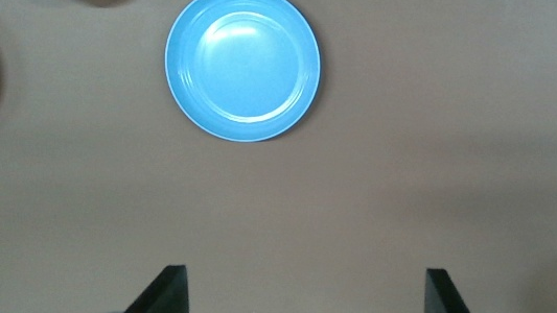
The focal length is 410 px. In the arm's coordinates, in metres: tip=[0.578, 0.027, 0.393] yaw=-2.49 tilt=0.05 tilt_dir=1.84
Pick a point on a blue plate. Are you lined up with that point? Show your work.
Blue plate: pixel (242, 58)
Where the gripper would land: (331, 128)
Error right in the picture ≈ -0.116 m
Error up in the picture ≈ 0.096 m
Picture right, in the arm's axes = (cos(yaw), sin(yaw)) = (cos(-2.49), sin(-2.49)) = (-0.795, -0.606)
Picture up, in the arm's axes = (-sin(yaw), cos(yaw)) = (0.606, -0.795)
Move = error right * picture right + error up * picture up = -0.116 * (-0.795, -0.606) + 0.096 * (0.606, -0.795) = (0.150, -0.006) m
Goal = tip + move = (0.578, 0.027) + (0.150, -0.006) = (0.728, 0.021) m
Distance to move = sqrt(0.150^2 + (-0.006)^2) = 0.150 m
Lined up (within 0.02 m)? 0.150 >= 0.02, so no
